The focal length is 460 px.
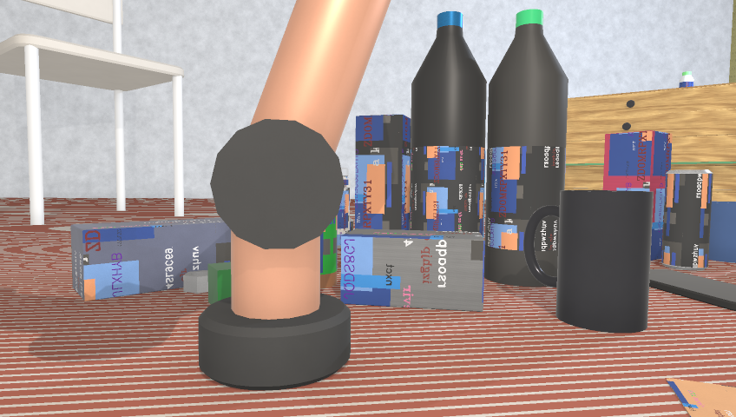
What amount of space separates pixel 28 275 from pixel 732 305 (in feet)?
2.45

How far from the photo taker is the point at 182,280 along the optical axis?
1.608 feet

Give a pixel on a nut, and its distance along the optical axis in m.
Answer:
[196, 281], 0.466 m

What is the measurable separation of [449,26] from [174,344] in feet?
1.42

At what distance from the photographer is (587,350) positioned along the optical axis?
0.32m

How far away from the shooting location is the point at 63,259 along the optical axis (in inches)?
25.87

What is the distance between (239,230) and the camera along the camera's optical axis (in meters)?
0.25

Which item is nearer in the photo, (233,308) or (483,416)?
(483,416)

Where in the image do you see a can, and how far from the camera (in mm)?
(686,219), 610 mm

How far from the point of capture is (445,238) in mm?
413

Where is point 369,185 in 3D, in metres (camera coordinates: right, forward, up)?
(0.002, 0.620, 0.031)

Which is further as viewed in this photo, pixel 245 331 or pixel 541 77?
pixel 541 77

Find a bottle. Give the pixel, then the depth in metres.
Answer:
(524, 154), 0.504 metres

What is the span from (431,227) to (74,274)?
14.98 inches

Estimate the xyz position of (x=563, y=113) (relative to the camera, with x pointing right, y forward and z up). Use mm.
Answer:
(217, 511, 105)

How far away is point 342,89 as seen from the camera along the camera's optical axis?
10.78 inches

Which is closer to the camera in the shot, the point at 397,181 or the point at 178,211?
the point at 397,181

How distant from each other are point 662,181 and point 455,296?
1.576 ft

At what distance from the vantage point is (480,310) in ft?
1.34

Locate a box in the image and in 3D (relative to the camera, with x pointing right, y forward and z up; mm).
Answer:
[413,268], at (41, 418, -55)

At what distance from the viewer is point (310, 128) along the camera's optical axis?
0.27 m
